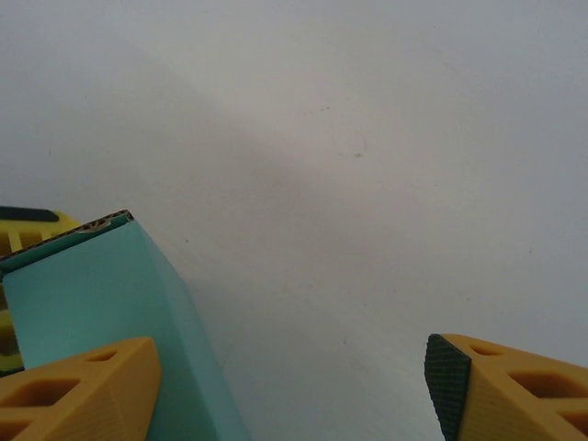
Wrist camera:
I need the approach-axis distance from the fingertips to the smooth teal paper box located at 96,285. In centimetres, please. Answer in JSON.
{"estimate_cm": 1.6}
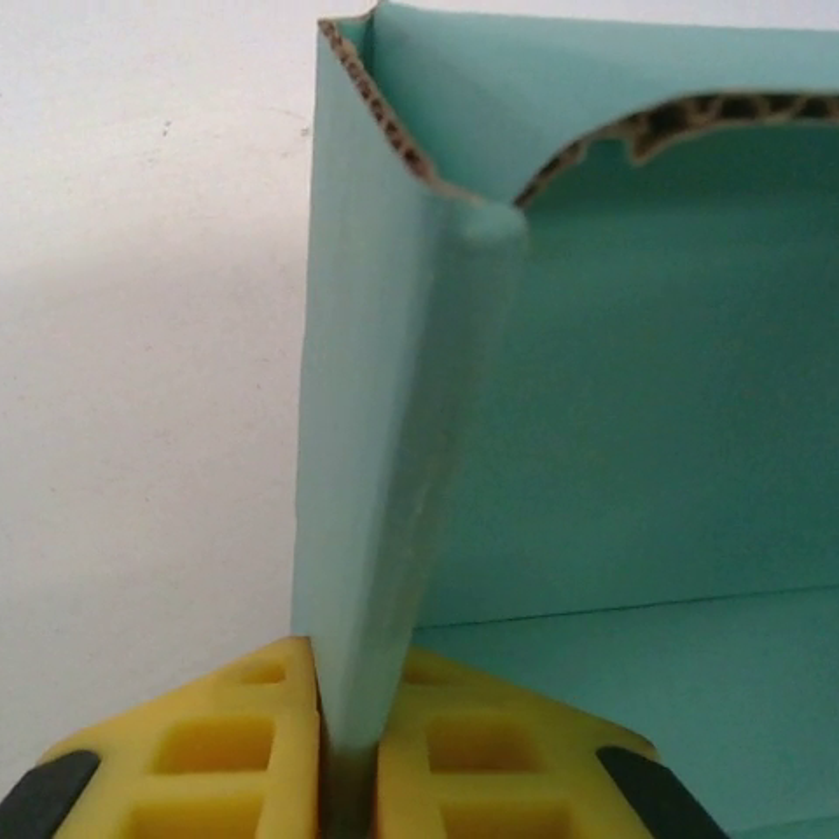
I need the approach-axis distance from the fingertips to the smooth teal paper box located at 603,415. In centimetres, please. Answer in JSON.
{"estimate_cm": 3.0}
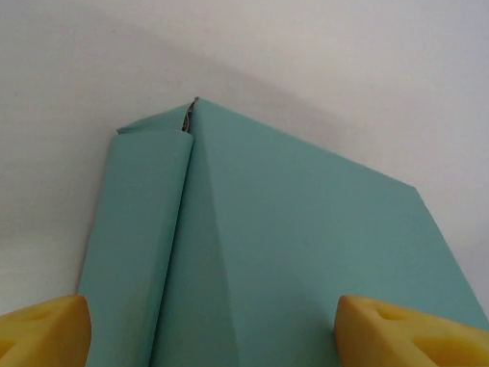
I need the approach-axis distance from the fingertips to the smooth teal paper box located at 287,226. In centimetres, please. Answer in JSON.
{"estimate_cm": 2.2}
